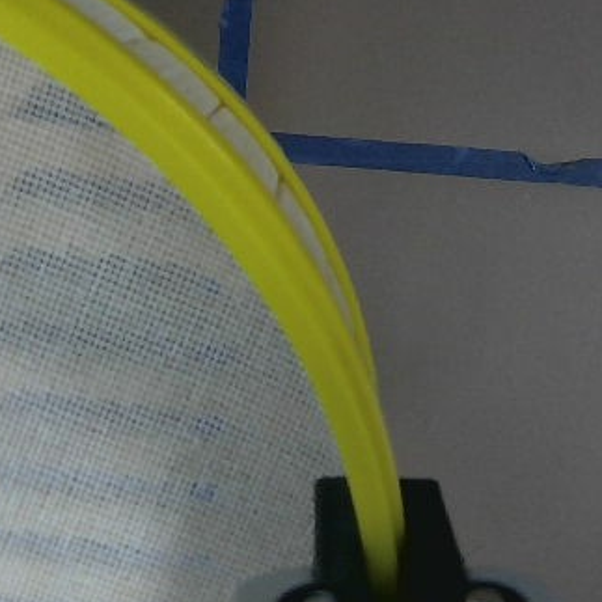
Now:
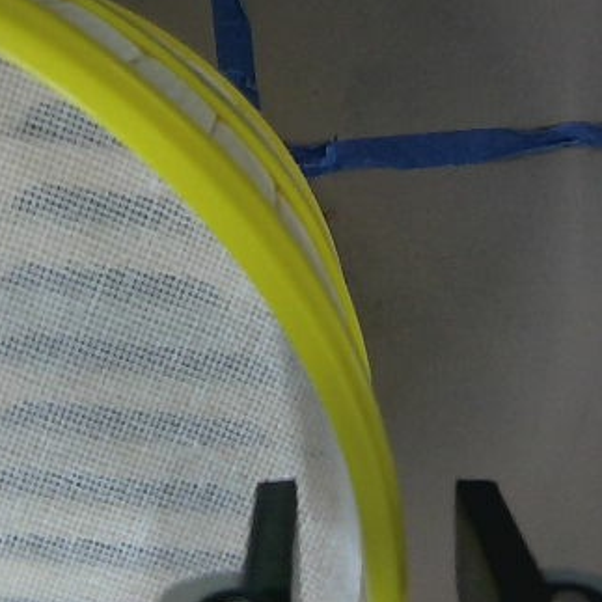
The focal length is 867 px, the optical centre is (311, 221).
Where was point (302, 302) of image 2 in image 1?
moved
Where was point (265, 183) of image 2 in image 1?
moved
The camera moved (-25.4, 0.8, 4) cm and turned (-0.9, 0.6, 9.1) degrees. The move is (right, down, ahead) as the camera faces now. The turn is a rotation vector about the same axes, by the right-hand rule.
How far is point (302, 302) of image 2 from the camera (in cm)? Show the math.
In image 1: it moved, so can't triangulate
Depth ~ 12.7 cm
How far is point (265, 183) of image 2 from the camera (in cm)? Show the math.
In image 1: it moved, so can't triangulate
Depth ~ 14.1 cm
